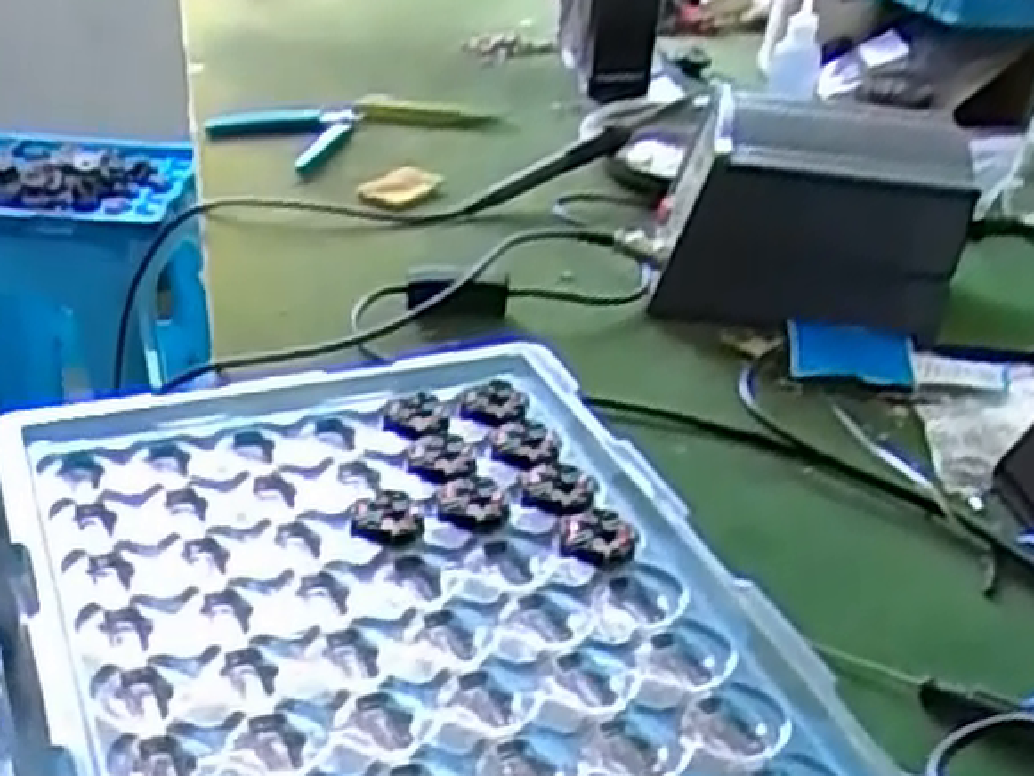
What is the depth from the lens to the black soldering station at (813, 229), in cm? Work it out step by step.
Edge pixels: (669, 197), (967, 238)
True size parallel to the image plane ≈ 18.3 cm
Size in the image = √((967 − 669)² + (238 − 197)²) = 301 px
Focal length ≈ 1360 px
Distance = focal length × true size ÷ size in the image = 1360 × 18.3 ÷ 301 = 82.7 cm
